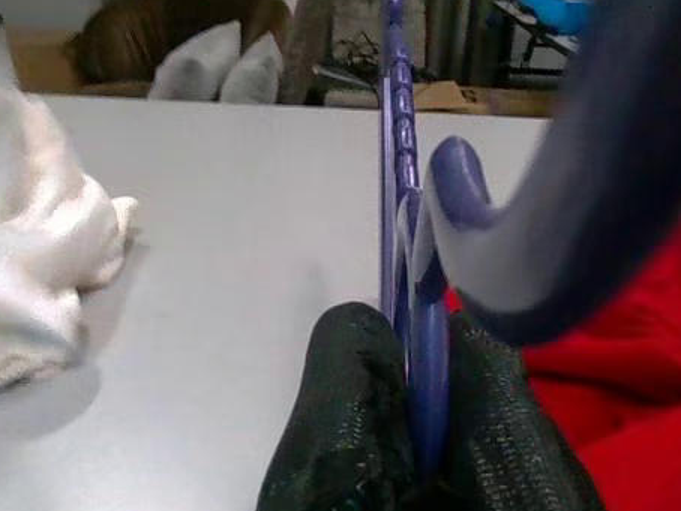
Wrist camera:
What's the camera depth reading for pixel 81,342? 12.7 inches, roughly.
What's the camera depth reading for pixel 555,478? 2.3 inches, roughly.
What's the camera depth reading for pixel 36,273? 12.6 inches, roughly.
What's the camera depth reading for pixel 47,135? 14.2 inches, roughly.
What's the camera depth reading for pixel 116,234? 15.4 inches, roughly.
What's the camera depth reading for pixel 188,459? 9.9 inches, roughly.
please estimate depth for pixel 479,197 I'd estimate 2.9 inches.
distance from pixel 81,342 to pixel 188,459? Around 4.3 inches.
